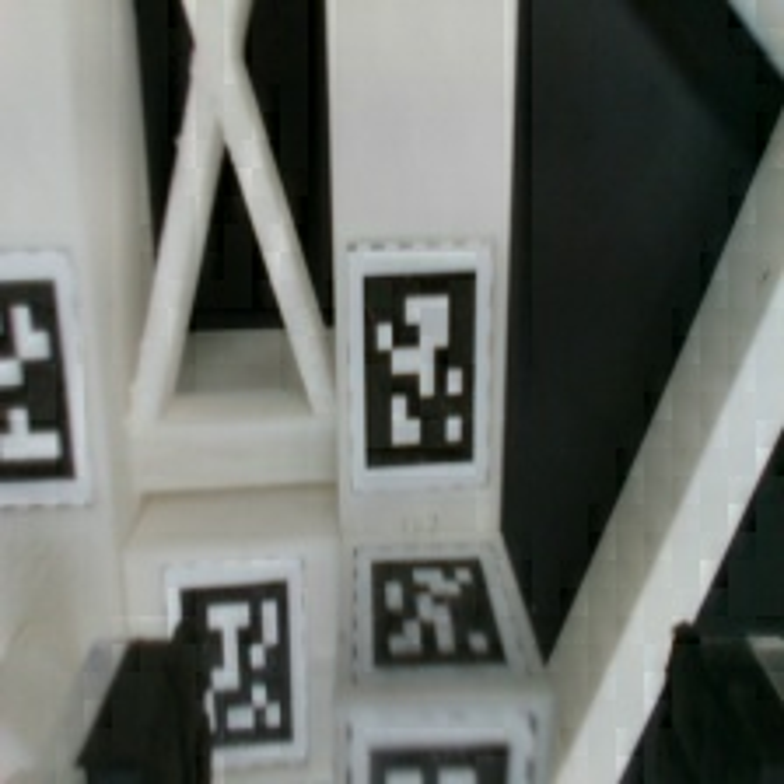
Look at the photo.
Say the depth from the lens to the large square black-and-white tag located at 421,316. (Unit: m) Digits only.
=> 0.10
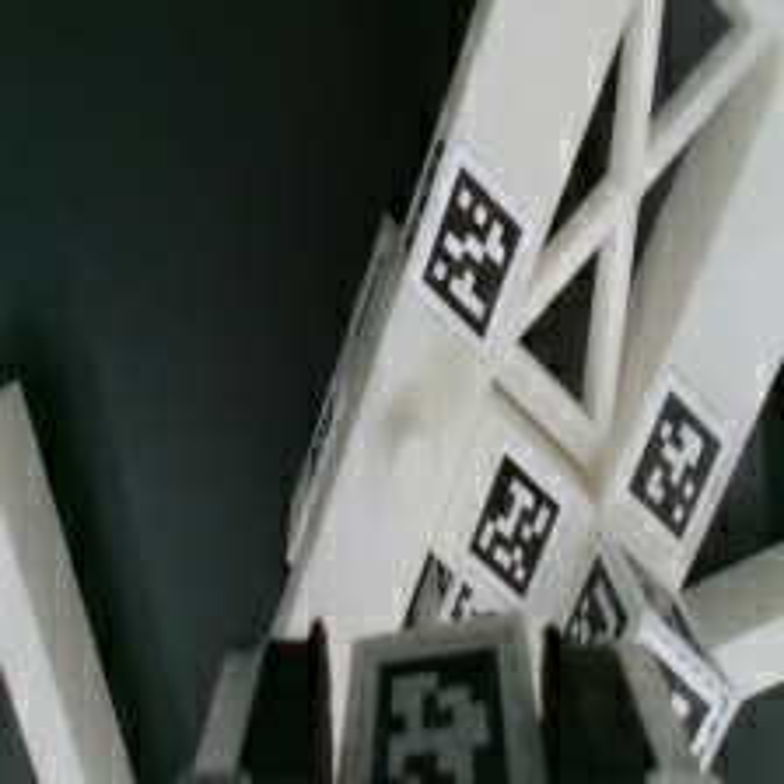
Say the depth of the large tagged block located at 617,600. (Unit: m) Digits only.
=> 0.15
